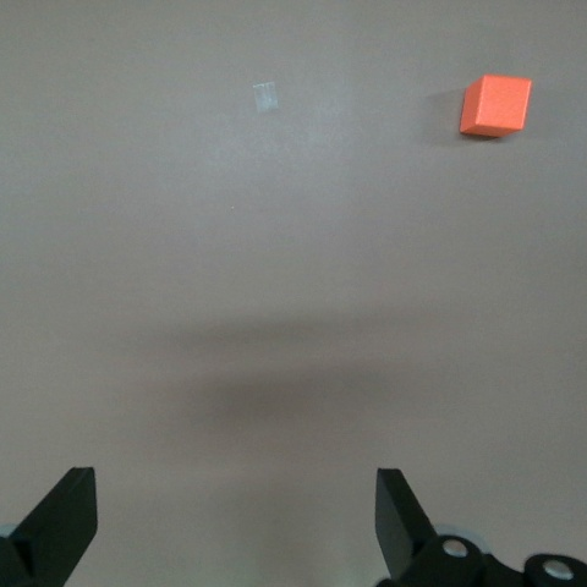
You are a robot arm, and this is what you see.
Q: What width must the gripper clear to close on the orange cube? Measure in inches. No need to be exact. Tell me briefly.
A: Best guess: 2 inches.
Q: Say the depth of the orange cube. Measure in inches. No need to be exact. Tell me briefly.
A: Somewhere near 19 inches.
